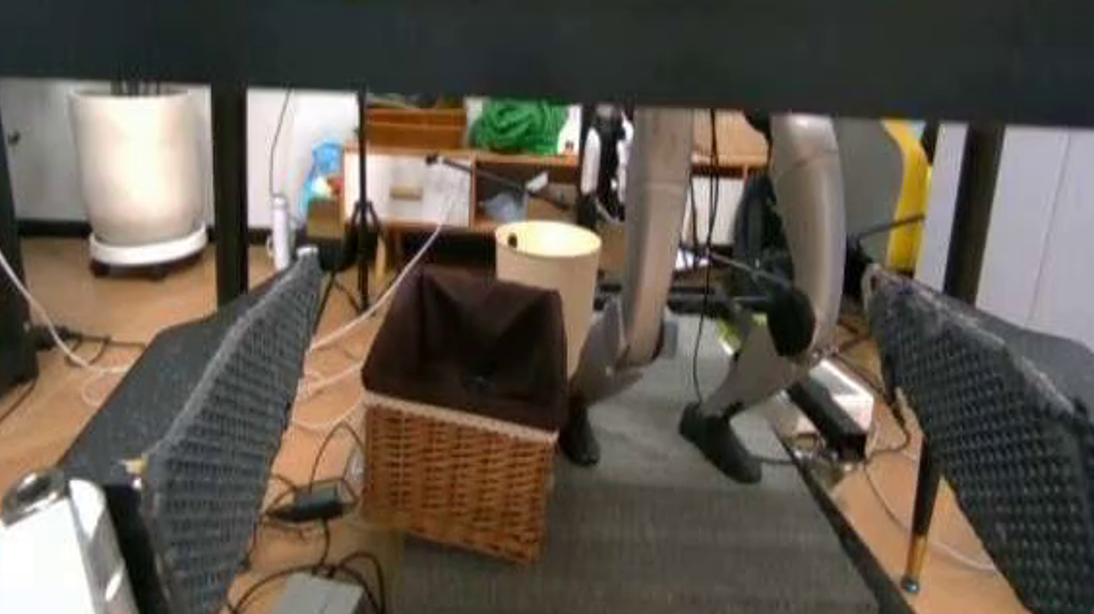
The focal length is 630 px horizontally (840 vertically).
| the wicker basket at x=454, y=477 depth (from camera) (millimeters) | 979 |
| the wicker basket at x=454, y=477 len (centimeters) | 28.2 |
